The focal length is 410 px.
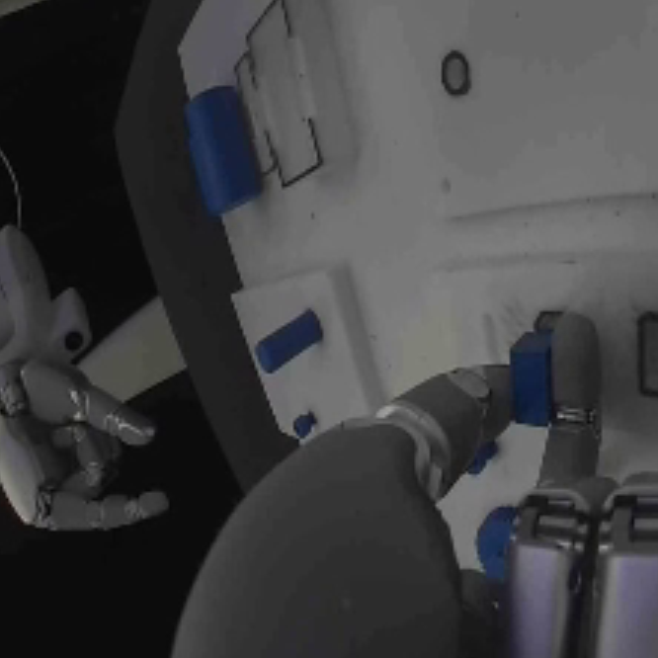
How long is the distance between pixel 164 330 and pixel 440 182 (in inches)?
61.55

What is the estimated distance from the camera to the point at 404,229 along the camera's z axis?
179 mm

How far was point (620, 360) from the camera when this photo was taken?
10.4 cm

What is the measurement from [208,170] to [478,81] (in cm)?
17.8

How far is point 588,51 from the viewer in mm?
87

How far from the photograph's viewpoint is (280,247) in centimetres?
27.8

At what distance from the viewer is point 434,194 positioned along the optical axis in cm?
14.8

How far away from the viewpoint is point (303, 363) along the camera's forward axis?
10.91 inches

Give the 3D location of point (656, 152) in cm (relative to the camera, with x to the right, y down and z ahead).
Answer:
(7.9, -4.2, 7.9)

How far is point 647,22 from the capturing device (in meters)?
0.071

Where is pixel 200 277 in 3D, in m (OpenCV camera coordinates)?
(-0.144, -0.048, 0.460)

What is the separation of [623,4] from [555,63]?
0.93 inches

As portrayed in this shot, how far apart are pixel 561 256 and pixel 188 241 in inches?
16.27

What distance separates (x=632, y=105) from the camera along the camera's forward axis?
81mm

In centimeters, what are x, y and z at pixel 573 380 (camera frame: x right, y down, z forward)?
(7.0, 1.0, 10.3)

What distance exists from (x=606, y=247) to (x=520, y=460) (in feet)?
0.311

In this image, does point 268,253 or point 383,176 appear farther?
point 268,253

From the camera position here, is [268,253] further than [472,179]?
Yes

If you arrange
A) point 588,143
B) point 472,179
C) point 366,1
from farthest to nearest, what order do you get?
1. point 366,1
2. point 472,179
3. point 588,143

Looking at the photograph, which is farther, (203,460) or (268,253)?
(203,460)

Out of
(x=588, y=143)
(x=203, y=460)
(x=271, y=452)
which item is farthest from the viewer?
(x=203, y=460)

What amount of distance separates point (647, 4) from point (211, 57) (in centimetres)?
26.7

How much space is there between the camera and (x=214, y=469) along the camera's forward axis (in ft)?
4.789
